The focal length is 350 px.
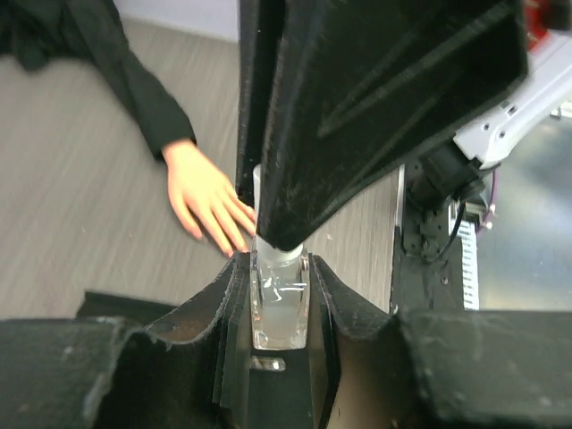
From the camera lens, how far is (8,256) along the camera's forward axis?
17.93 inches

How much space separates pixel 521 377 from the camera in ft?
0.098

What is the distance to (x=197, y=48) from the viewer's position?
64.5cm

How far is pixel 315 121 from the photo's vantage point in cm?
8.2

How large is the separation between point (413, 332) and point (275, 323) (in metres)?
0.101

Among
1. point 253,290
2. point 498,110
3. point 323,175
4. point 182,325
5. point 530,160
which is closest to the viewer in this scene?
point 182,325

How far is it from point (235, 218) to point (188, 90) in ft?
0.864

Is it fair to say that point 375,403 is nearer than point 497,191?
Yes

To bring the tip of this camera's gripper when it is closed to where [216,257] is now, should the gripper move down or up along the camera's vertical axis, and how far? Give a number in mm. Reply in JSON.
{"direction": "down", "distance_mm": 39}

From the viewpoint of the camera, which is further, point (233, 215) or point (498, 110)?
point (233, 215)

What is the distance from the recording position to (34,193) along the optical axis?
1.624 feet

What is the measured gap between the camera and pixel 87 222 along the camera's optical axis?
1.592 feet

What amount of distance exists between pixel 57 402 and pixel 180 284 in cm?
45.8

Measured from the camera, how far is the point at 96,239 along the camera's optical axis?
18.78 inches

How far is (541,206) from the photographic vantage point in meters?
0.578

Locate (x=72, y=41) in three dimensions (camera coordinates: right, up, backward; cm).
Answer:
(-34.9, 28.5, -56.5)

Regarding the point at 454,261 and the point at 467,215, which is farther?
the point at 467,215

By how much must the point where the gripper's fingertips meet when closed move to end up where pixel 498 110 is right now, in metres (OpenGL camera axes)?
(0.228, 0.131, -0.219)

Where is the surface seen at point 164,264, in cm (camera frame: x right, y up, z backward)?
(-16.4, -6.6, -47.2)

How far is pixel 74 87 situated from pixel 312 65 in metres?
0.648

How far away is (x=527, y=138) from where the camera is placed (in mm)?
637

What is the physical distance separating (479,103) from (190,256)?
1.443 ft

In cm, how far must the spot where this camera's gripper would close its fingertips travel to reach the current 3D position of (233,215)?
35.1

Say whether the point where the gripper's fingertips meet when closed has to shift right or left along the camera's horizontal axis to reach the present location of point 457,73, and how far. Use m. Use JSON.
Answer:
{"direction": "right", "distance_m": 0.048}

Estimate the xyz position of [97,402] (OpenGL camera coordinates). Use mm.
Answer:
(-18, -18, -33)

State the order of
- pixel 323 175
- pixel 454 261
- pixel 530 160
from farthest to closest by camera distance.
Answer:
pixel 530 160 → pixel 454 261 → pixel 323 175

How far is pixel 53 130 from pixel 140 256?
258 mm
